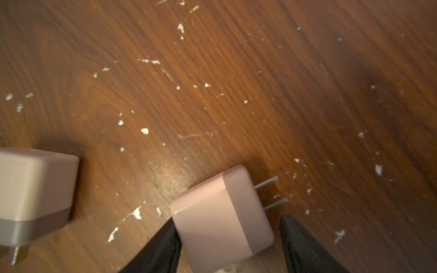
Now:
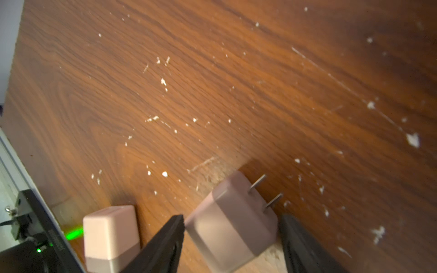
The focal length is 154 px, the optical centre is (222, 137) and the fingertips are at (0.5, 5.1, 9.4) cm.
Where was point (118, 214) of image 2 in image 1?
[55, 162]
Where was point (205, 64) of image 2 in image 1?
[237, 36]
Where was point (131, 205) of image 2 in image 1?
[75, 156]
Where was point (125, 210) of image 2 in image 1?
[67, 160]
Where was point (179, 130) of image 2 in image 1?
[183, 89]
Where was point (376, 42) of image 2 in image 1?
[376, 90]
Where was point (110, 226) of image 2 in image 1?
[36, 175]
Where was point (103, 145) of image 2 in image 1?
[53, 63]
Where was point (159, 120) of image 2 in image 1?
[160, 67]
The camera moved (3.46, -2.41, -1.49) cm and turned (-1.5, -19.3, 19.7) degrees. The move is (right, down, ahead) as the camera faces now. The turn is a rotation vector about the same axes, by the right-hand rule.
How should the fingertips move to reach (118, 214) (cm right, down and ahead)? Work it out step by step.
Match in image 1: (55, 162)
Lens distortion: small
With the camera's turn undone = (55, 162) rotated by (1.5, 19.3, -19.7) degrees = (152, 188)
Disparity in x = 152 - 118 = 34 px
Pixels from centre = 152 - 222 = -70 px
Depth = (focal length * move right - pixels from centre * move ahead) / disparity = (154 * 3.46 - (-70) * (-1.49)) / 34 = (532.84 - 104.3) / 34 = 428.54 / 34 = 12.6 cm
Right of the camera: about -8.6 cm
Down from the camera: about 6.0 cm
From the fingertips = (right, down, depth) - fingertips = (-8.6, 6.0, 12.6) - (0.5, 5.1, 9.4) = (-9.1, 0.9, 3.2) cm
Between the fingers? no
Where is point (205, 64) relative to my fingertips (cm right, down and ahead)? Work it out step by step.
Match in image 1: (237, 36)
Lens distortion: small
With the camera's turn undone = (237, 36) rotated by (1.5, 19.3, -19.7) degrees = (253, 16)
Disparity in x = 253 - 205 = 48 px
Pixels from centre = 253 - 222 = 31 px
Depth = (focal length * move right - pixels from centre * move ahead) / disparity = (154 * 3.46 - 31 * (-1.49)) / 48 = (532.84 - (-46.19)) / 48 = 579.03 / 48 = 12.1 cm
Right of the camera: about -1.4 cm
Down from the camera: about -5.3 cm
From the fingertips = (right, down, depth) - fingertips = (-1.4, -5.3, 12.1) - (0.5, 5.1, 9.4) = (-1.9, -10.4, 2.7) cm
Between the fingers? no
